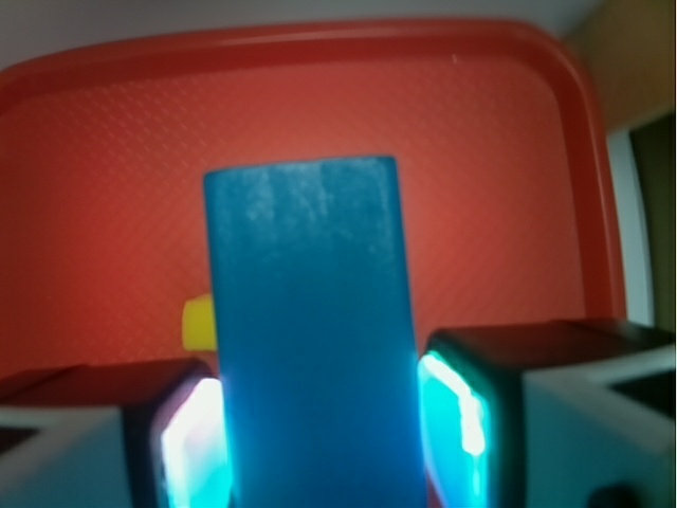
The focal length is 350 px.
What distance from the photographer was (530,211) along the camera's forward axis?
196 mm

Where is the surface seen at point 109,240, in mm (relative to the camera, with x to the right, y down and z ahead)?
(-120, -10, 192)

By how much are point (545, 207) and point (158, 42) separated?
0.239 meters

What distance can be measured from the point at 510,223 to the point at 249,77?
0.172 metres

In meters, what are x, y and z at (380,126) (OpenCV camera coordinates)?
(0.033, -0.075, 0.196)

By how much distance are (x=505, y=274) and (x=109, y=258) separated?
8.80 inches

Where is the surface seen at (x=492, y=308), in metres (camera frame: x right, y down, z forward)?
(0.096, 0.028, 0.193)

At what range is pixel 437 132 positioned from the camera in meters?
0.197

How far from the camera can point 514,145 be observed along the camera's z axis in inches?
7.76

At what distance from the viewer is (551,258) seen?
0.194m

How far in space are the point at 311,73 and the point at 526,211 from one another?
14.7cm

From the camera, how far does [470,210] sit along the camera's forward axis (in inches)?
7.70

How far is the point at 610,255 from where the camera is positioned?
0.578ft

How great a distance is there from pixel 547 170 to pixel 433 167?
2.69 inches

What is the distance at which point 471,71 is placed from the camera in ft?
0.652

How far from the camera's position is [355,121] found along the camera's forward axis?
0.644 feet

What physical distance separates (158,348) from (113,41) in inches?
6.88

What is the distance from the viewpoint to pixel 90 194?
19.3 cm
